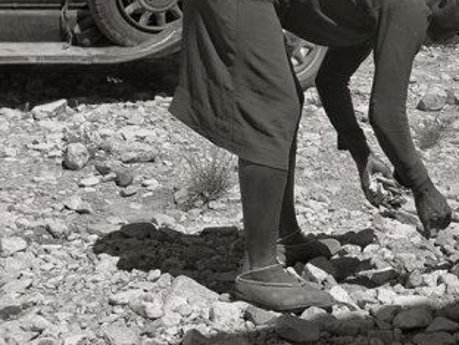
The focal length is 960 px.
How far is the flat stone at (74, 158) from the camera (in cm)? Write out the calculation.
Edges: (76, 142), (76, 170)
True size ≈ 15.6 cm
Apparent size = 170 - 142 = 28 px
Distance from the camera = focal length · true size / apparent size = 960 · 15.6 / 28 = 534.9 cm
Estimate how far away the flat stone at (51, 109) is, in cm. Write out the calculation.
Edges: (31, 114), (67, 104)
True size ≈ 24.5 cm
Apparent size = √((67 - 31)² + (114 - 104)²) = 37 px
Distance from the camera = focal length · true size / apparent size = 960 · 24.5 / 37 = 635.7 cm
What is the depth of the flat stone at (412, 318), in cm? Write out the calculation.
Edges: (392, 321), (432, 316)
True size ≈ 14.9 cm
Apparent size = √((432 - 392)² + (321 - 316)²) = 40 px
Distance from the camera = focal length · true size / apparent size = 960 · 14.9 / 40 = 357.6 cm
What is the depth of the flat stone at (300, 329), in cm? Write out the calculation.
Edges: (274, 323), (320, 338)
True size ≈ 16.9 cm
Apparent size = √((320 - 274)² + (338 - 323)²) = 48 px
Distance from the camera = focal length · true size / apparent size = 960 · 16.9 / 48 = 338.0 cm
